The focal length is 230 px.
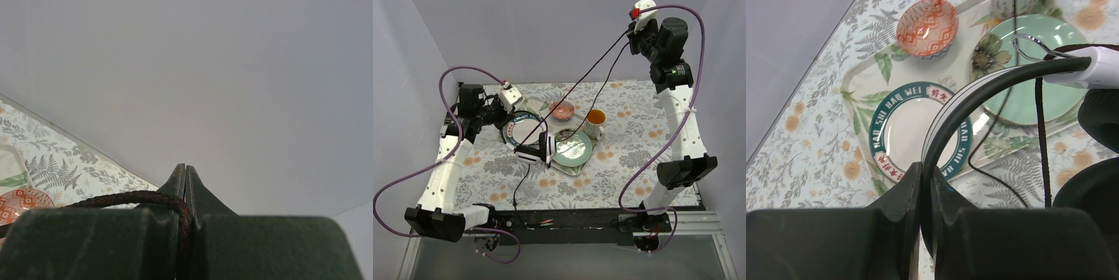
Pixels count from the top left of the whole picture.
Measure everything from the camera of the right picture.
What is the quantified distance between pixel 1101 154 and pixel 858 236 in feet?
1.464

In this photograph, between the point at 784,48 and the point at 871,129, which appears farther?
the point at 784,48

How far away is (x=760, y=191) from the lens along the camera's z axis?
54.1 centimetres

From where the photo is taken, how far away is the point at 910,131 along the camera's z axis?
44.5 centimetres

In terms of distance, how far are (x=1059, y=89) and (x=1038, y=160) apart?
0.124 metres

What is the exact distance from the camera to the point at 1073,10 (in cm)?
41.0

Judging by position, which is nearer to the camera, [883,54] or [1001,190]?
[1001,190]

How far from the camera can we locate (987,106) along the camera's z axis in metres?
0.398

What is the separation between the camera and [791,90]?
0.568m

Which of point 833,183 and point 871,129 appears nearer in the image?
point 871,129

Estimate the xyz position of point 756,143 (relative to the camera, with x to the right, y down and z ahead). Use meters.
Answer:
(-0.425, 0.003, 0.561)

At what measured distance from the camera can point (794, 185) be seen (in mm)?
517

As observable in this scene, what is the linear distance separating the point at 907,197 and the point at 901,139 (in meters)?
0.360

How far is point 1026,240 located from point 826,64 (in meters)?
0.602

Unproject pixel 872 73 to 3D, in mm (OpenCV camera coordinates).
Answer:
(-120, -150, 496)

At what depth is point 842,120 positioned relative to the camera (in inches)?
19.93

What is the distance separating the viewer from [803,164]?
0.518m
